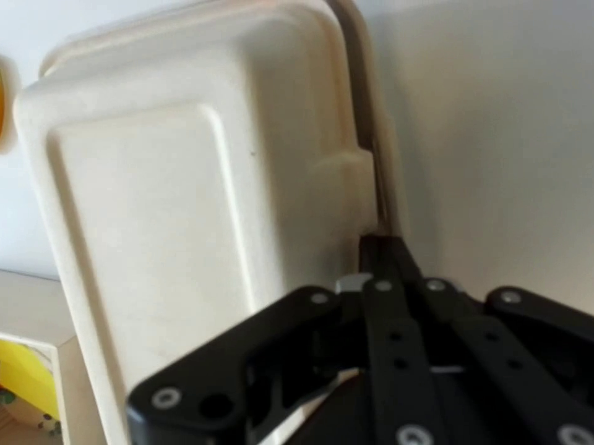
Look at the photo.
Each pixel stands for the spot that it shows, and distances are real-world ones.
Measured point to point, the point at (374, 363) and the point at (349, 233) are 81 millimetres apart.
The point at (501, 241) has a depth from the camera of 212 millimetres.
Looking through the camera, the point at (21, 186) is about 288 millimetres away.
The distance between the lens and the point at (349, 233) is 166 millimetres.
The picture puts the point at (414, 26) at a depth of 198 millimetres.
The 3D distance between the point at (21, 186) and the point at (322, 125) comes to 225 millimetres.
